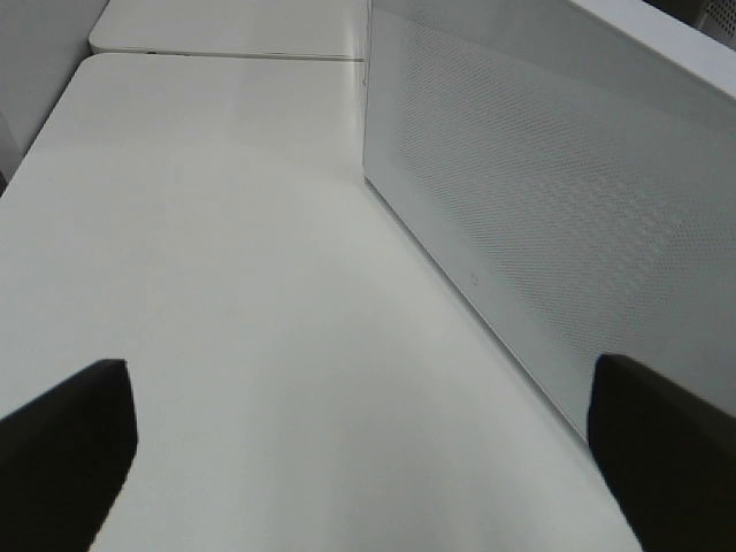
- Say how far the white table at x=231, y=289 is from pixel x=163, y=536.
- 180 mm
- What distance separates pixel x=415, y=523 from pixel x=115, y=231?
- 337 mm
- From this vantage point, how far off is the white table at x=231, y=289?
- 450 mm
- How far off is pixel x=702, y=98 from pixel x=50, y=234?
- 478 mm
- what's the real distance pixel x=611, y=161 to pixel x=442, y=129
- 141 mm
